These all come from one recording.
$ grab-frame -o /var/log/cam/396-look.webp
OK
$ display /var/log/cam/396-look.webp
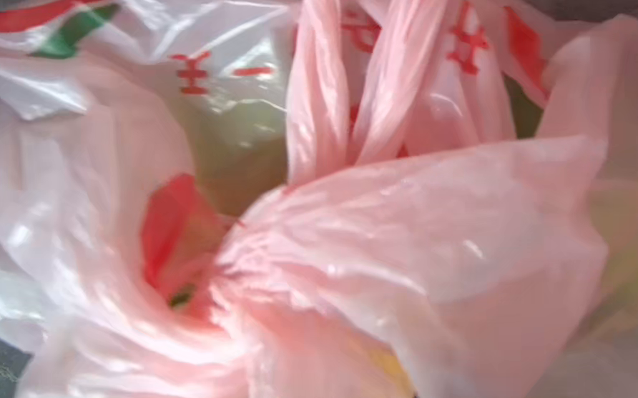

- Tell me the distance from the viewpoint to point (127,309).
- 13.1 centimeters
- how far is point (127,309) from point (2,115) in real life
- 6.7 centimeters
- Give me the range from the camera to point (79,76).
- 14.7 centimeters
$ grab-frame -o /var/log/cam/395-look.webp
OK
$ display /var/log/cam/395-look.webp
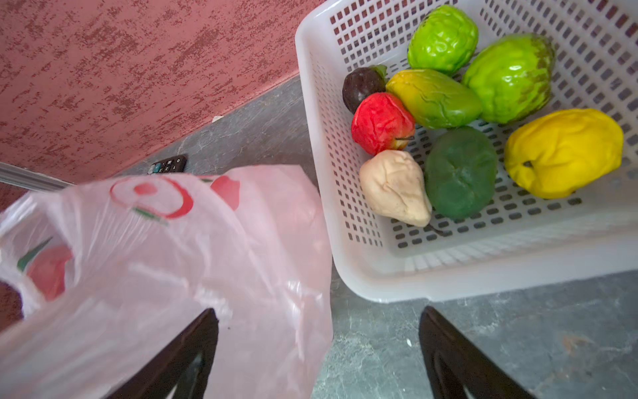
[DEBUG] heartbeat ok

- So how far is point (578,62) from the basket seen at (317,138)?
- 24.5 centimeters
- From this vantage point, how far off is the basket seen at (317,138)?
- 23.4 centimeters
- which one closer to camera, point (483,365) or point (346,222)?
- point (483,365)
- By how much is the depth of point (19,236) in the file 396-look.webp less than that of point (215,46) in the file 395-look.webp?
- 25.8 centimeters
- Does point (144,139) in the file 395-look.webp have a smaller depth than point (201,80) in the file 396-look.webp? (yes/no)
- no
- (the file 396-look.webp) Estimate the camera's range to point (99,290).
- 13.3 centimeters
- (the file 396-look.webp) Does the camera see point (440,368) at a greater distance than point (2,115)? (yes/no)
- no
